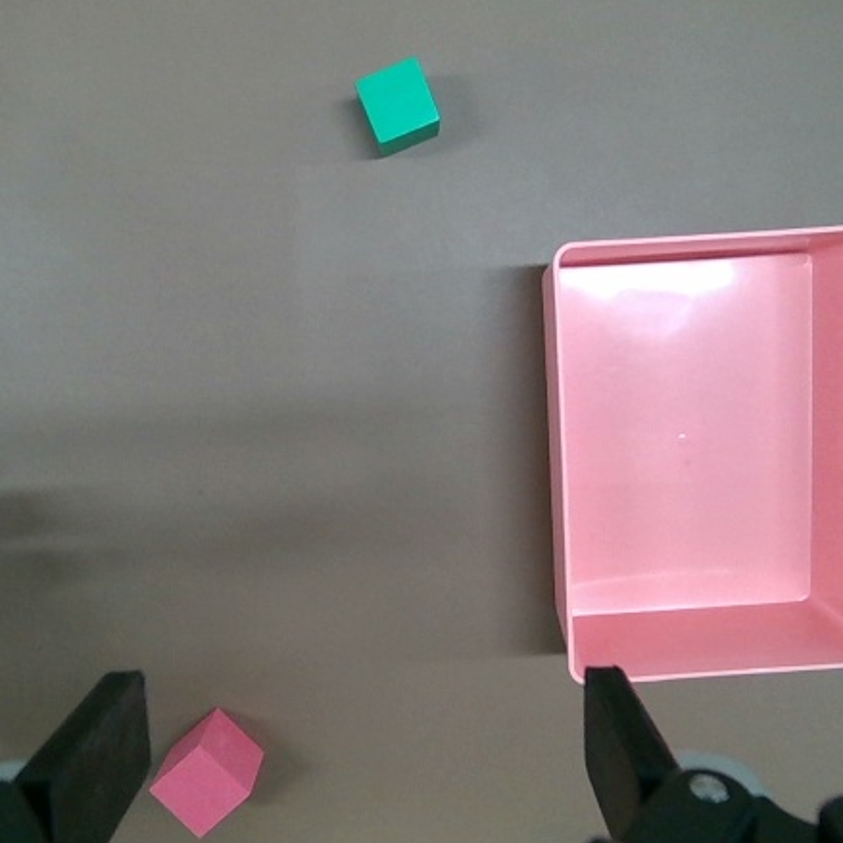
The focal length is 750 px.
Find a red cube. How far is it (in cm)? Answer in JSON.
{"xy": [204, 772], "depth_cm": 59.4}
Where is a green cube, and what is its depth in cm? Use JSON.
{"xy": [396, 106], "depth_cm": 54.2}
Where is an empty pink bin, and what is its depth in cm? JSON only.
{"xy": [555, 444], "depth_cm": 58.5}
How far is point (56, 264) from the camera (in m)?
0.61
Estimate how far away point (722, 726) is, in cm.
65.9
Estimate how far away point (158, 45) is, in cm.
58.3
